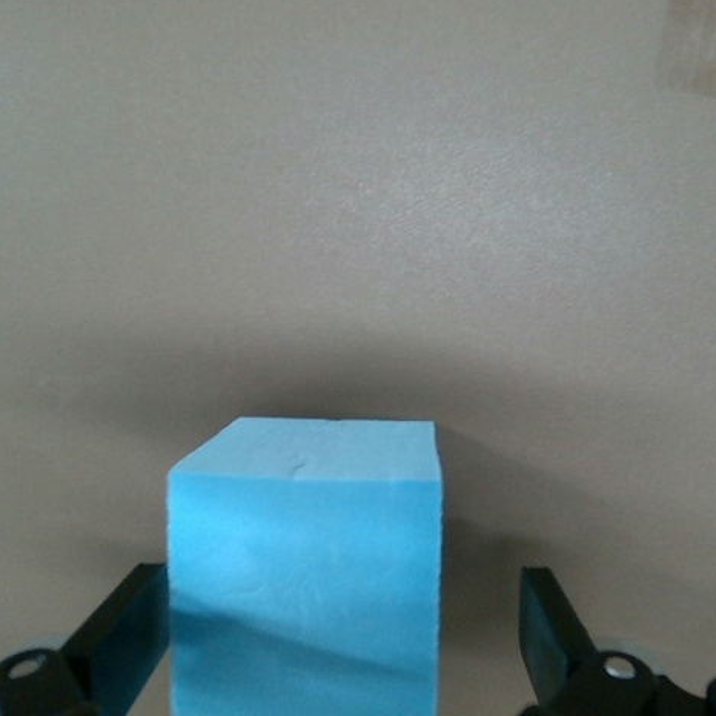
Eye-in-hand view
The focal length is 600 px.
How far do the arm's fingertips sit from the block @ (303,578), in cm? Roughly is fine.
4 centimeters.
